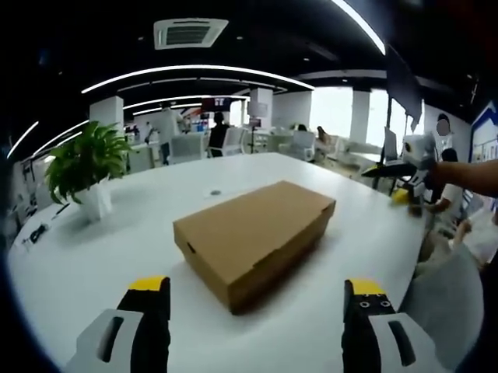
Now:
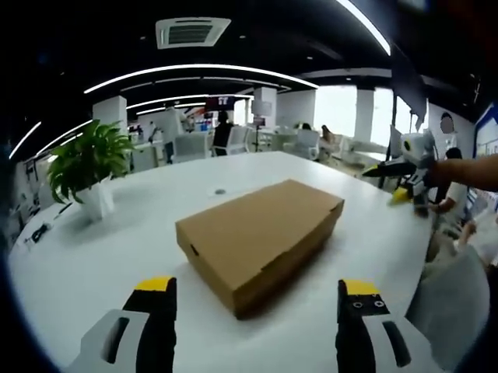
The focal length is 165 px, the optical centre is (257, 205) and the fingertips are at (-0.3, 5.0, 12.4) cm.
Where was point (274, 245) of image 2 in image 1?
[266, 244]
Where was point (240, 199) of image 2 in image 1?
[234, 200]
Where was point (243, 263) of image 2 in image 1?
[237, 260]
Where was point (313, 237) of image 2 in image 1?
[305, 236]
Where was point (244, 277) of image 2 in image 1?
[238, 273]
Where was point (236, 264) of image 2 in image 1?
[230, 262]
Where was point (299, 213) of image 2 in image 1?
[291, 213]
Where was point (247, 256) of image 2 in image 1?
[241, 254]
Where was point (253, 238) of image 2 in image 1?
[247, 236]
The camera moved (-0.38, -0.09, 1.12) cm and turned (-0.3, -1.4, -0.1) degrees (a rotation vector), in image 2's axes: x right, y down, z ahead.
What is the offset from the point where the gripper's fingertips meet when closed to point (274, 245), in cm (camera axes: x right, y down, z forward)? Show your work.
Same point in image 1: (266, 244)
Lens distortion: small
Without the rotation = (266, 244) rotated by (0.3, 1.4, 0.1) degrees = (270, 243)
Shift in x = 270 - 274 = -4 px, too small to triangulate
Estimated depth ≈ 20.4 cm
Right of the camera ≈ 2.1 cm
Down from the camera ≈ 5.2 cm
Offset = (right, down, depth) - fingertips = (2.1, 5.2, 20.4) - (-0.3, 5.0, 12.4) = (2.4, 0.2, 8.0) cm
Between the fingers? no
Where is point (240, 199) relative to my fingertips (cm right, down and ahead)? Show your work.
Same point in image 1: (234, 200)
Lens distortion: small
Without the rotation = (234, 200) rotated by (0.3, 1.4, 0.1) degrees = (238, 199)
Shift in x = 238 - 240 = -2 px, too small to triangulate
Estimated depth ≈ 31.0 cm
Right of the camera = (x - centre x) * depth / focal length = (240 - 257) * 31.0 / 165 = -3.2 cm
Down from the camera = (y - centre y) * depth / focal length = (199 - 205) * 31.0 / 165 = -1.1 cm
Offset = (right, down, depth) - fingertips = (-3.2, -1.1, 31.0) - (-0.3, 5.0, 12.4) = (-2.9, -6.1, 18.6) cm
Between the fingers? no
